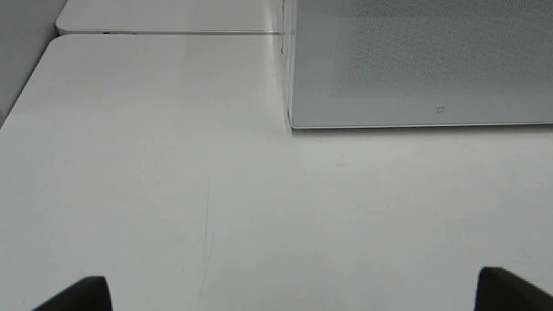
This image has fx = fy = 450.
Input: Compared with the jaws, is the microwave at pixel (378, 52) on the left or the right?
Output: Right
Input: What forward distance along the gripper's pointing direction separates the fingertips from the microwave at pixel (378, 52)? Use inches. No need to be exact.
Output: Approximately 15 in
